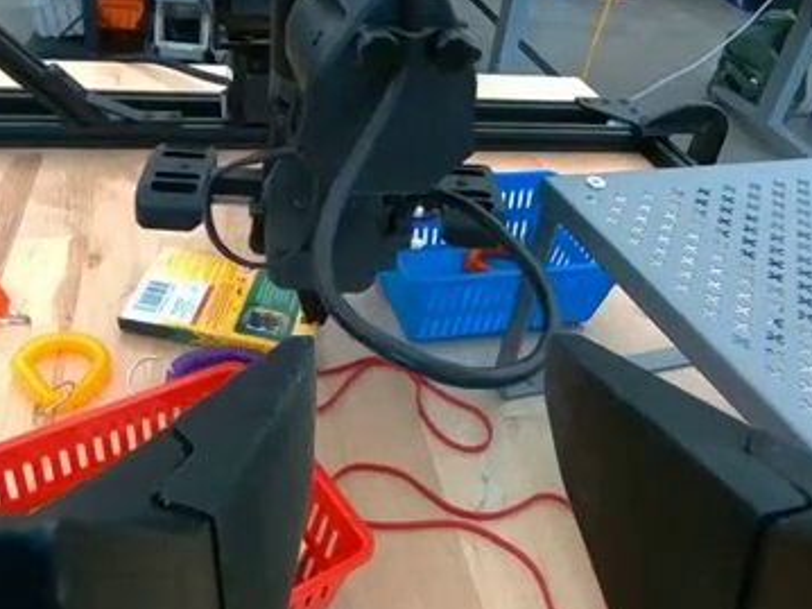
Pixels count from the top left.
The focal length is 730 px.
If the image were flipped top to bottom before planning, on which side, right or left, would the red basket at [5, 481] appear?
[a] left [b] right
a
In standard image coordinates, is the x value of the red basket at [5, 481] less than half the image width?
[a] yes [b] no
a
